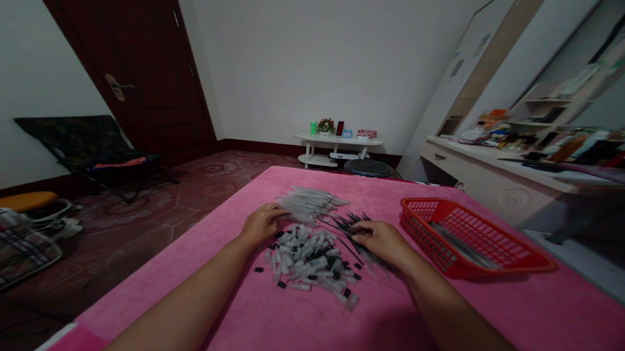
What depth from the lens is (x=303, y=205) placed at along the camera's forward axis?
0.448 metres

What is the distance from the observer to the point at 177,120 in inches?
71.93

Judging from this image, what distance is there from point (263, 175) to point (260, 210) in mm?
341

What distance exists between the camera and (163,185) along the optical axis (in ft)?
5.130

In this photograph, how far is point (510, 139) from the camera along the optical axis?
1034 millimetres

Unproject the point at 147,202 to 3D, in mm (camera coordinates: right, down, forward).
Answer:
(-1366, 295, 1271)

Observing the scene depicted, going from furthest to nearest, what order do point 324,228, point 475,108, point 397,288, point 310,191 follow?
point 475,108 > point 310,191 > point 324,228 > point 397,288

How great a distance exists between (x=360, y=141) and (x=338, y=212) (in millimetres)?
1646

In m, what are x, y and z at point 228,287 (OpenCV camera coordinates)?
(-0.133, 0.236, 0.249)

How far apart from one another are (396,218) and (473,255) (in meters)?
0.163

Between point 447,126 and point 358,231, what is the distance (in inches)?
58.52

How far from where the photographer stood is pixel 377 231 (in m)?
0.291

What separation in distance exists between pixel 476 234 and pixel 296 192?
44.9 cm

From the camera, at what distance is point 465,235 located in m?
0.396

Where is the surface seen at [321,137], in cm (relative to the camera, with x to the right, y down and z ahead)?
(10.0, -60.8, 192.6)

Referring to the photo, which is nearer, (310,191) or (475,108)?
(310,191)

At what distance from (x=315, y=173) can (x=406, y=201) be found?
39.5 centimetres

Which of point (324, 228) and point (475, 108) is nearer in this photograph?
point (324, 228)

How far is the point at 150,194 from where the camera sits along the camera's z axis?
53.78 inches

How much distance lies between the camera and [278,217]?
0.380 m

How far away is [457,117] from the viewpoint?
1.226 m

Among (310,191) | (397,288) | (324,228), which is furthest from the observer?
(310,191)
